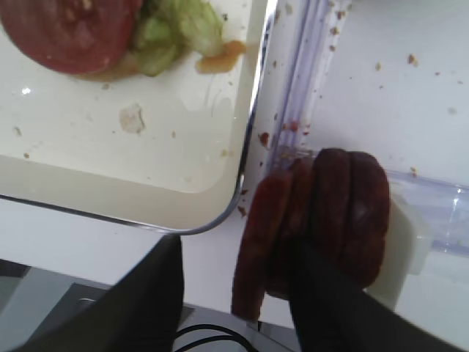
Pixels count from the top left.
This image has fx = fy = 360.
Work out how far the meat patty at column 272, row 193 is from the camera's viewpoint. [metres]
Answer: The meat patty at column 272, row 193 is at a depth of 0.118 metres.
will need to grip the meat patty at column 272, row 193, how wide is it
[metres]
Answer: The real width of the meat patty at column 272, row 193 is roughly 0.010 metres.
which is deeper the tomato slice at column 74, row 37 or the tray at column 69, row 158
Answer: Between the tomato slice at column 74, row 37 and the tray at column 69, row 158, the more distant from the lens is the tray.
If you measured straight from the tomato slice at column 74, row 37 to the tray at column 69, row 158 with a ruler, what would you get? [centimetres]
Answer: Measured point to point, the tomato slice at column 74, row 37 and the tray at column 69, row 158 are 7.0 centimetres apart.
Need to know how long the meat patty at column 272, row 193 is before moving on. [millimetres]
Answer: The true length of the meat patty at column 272, row 193, not its pixel size, is 52 millimetres.
